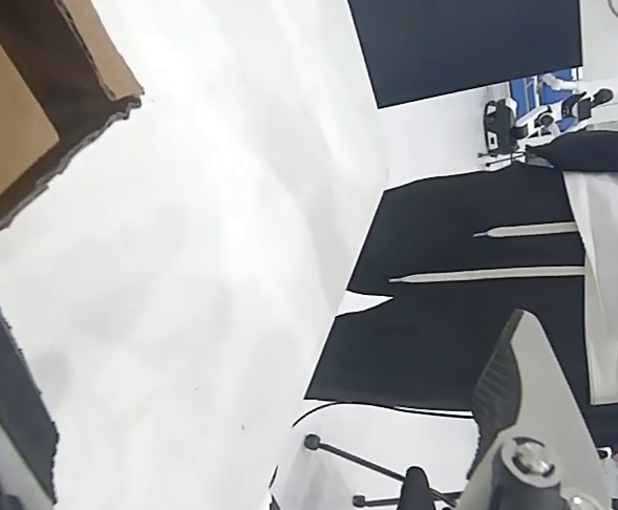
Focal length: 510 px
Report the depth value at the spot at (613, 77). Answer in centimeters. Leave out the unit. 596.4
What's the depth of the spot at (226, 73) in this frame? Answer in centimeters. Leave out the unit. 32.2
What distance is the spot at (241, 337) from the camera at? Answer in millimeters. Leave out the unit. 313
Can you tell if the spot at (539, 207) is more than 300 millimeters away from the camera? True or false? True
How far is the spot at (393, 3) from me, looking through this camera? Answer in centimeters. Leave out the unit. 102.8
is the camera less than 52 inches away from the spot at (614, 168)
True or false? True
